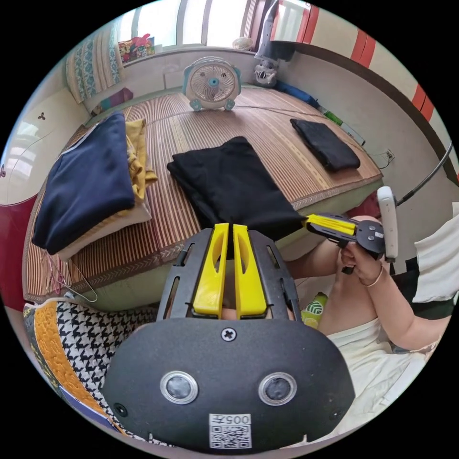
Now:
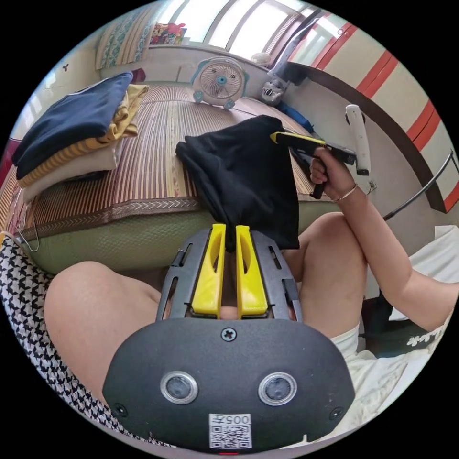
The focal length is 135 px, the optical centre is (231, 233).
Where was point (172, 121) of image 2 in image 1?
[181, 143]
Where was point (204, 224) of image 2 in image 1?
hidden
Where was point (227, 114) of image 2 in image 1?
[230, 115]
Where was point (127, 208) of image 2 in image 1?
[174, 250]
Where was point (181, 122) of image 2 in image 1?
[190, 142]
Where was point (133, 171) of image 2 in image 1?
[165, 213]
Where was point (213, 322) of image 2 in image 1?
on the gripper
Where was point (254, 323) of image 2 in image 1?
on the gripper
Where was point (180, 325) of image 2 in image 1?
on the gripper
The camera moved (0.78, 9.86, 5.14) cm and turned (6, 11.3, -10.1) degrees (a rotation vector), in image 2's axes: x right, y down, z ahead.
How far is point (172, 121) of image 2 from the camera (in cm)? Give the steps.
In image 1: (181, 143)
Lens distortion: too large to triangulate
Depth ≈ 40.8 cm
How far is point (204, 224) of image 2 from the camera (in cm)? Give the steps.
In image 1: hidden, so can't triangulate
Depth ≈ 31.9 cm
